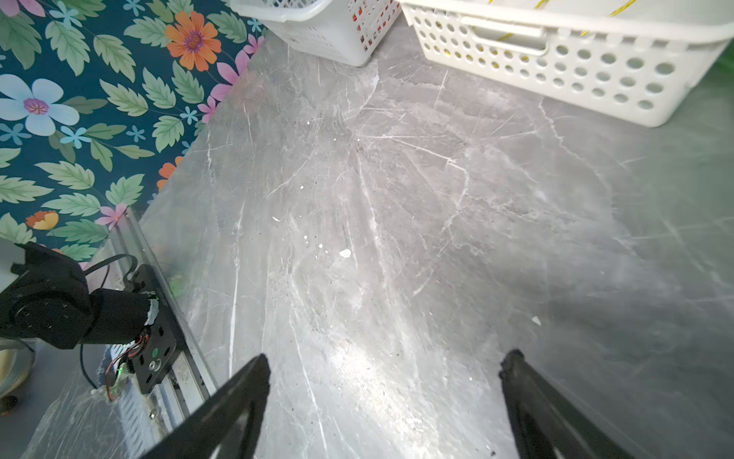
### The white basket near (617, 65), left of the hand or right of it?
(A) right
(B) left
A

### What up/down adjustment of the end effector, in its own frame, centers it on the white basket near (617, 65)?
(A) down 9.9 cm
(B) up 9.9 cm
B

